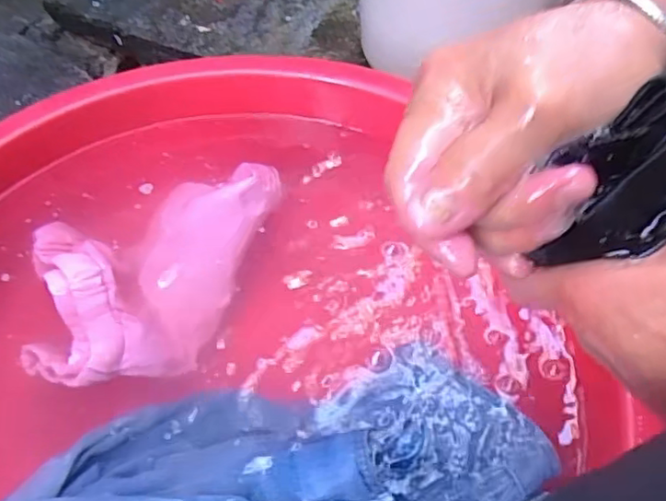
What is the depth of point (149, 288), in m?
0.58
